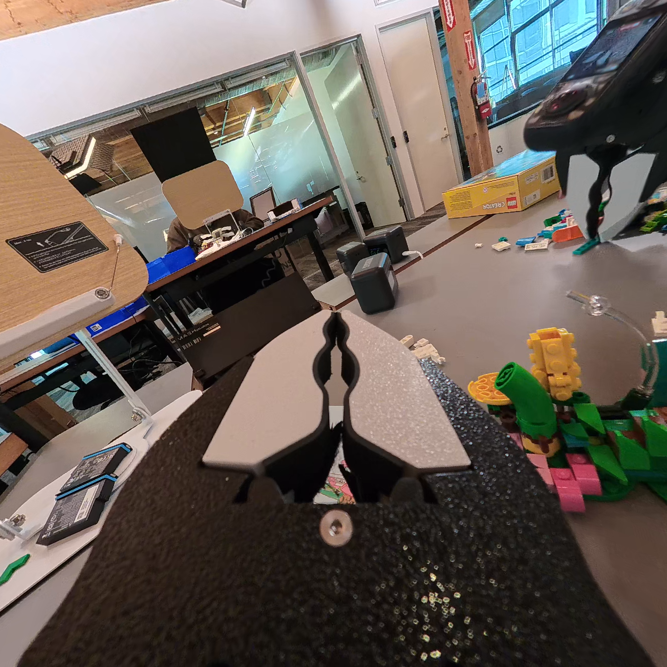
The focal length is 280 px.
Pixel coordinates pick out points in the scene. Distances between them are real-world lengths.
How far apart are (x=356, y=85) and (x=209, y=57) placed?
6.464ft

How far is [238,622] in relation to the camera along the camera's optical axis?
0.130 feet

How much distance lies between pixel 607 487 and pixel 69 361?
1.90 metres

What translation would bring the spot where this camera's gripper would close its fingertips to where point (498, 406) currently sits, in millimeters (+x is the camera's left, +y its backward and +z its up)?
(-93, -16, -51)

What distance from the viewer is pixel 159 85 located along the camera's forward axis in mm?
2876

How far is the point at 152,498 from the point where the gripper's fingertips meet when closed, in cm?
10.4

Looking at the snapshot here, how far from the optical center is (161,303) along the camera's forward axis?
1.59 metres

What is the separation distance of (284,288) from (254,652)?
20.60 inches

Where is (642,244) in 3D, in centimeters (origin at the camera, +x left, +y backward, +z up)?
(-29.7, -26.8, 8.5)

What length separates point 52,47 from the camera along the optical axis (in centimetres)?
251.4

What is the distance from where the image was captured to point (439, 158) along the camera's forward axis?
4522 mm

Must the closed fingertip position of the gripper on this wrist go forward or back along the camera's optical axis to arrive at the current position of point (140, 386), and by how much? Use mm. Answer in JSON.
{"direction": "forward", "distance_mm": 1688}

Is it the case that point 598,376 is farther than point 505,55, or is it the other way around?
point 505,55

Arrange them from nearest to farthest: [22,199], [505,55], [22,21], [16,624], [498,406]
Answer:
[498,406], [16,624], [22,199], [22,21], [505,55]

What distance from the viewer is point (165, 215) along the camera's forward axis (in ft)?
10.52

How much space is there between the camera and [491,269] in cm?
35.3

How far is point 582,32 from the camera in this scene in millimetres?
3411

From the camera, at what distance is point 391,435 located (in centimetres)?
7.0

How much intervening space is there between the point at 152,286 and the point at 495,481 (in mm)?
1639

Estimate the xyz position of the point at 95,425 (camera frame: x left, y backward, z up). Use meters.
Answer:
(0.383, -0.450, -0.148)

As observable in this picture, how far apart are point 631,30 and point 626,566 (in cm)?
30.5

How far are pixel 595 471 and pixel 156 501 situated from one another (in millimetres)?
163

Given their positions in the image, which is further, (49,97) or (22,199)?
(49,97)

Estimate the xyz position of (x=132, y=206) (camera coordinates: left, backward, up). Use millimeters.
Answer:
(2206, -3077, 1400)

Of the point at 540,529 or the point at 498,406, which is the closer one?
the point at 540,529

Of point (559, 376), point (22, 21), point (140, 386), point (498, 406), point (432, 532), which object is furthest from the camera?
point (22, 21)

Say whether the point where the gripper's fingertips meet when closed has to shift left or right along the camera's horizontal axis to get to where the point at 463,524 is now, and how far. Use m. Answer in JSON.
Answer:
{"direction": "right", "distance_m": 0.023}
